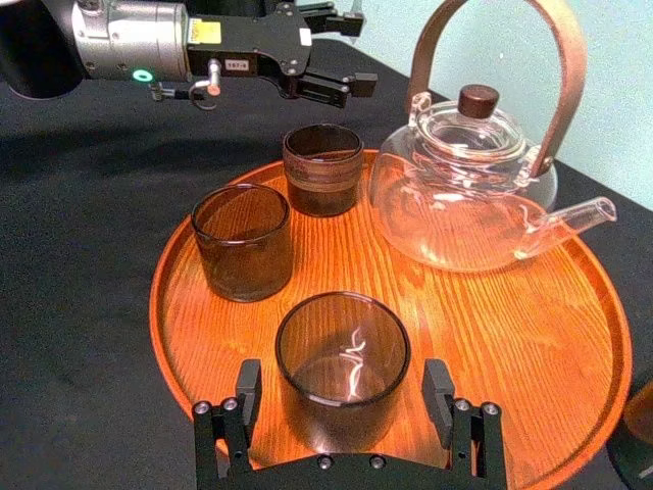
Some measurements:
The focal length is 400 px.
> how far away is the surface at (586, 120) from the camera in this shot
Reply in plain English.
Depth: 16.7 in.
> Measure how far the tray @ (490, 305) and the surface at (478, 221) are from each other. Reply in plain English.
They're about 2.5 in apart.
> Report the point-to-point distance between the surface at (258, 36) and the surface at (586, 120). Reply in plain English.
Estimated: 13.7 in.
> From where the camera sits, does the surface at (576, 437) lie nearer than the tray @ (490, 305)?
yes
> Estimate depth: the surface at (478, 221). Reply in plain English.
I'd say 11.0 in.
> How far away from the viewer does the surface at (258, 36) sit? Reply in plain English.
12.8 in or so.
